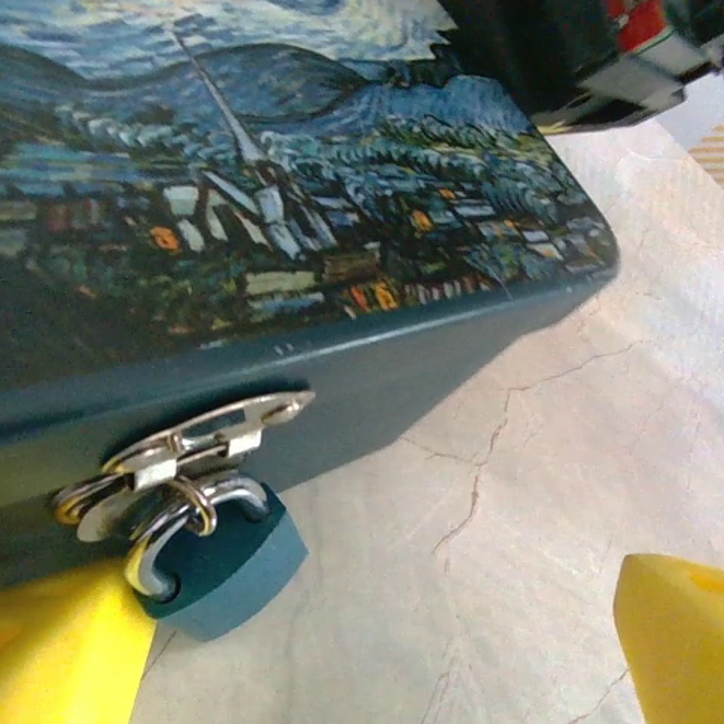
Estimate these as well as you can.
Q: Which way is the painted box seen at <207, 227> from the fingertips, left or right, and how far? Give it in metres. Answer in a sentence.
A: The off-center distance of the painted box seen at <207, 227> from the gripper centerline is 0.019 m left.
